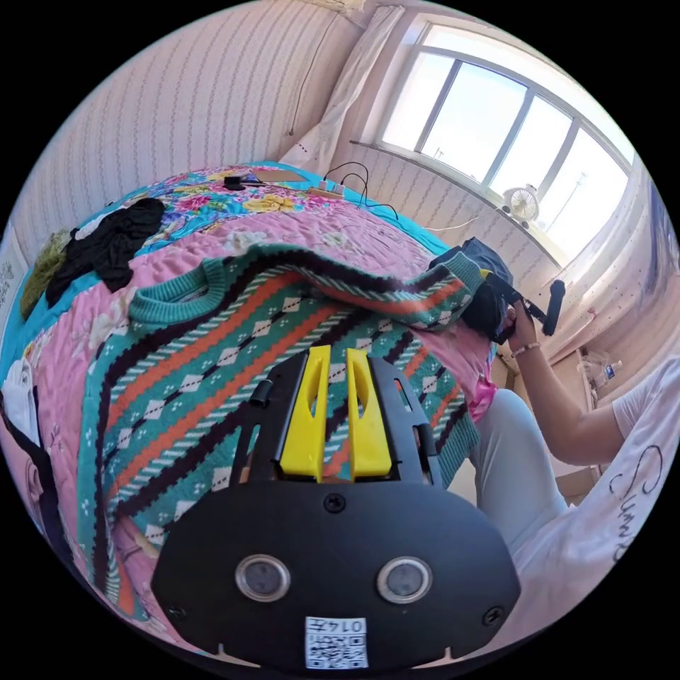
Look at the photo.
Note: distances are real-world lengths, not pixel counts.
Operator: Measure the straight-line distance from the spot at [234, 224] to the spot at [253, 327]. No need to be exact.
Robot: distance from the spot at [234, 224] to the spot at [253, 327] is roughly 42cm
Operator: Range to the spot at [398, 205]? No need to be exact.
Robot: In camera coordinates, the spot at [398, 205] has a depth of 135cm.
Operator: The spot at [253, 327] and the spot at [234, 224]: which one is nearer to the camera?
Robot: From the camera's viewpoint, the closer of the spot at [253, 327] and the spot at [234, 224] is the spot at [253, 327].
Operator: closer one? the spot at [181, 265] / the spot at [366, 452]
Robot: Between the spot at [366, 452] and the spot at [181, 265], the nearer to the camera turns out to be the spot at [366, 452].
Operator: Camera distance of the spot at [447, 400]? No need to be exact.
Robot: Looking through the camera, the spot at [447, 400] is about 33cm away.
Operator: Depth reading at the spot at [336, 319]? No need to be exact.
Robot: The spot at [336, 319] sits 36cm from the camera.
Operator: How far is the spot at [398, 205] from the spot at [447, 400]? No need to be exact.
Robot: The real-world distance between the spot at [398, 205] and the spot at [447, 400] is approximately 163cm.
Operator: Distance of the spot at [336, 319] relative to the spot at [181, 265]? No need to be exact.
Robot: As the crow flies, the spot at [181, 265] to the spot at [336, 319] is 38cm.
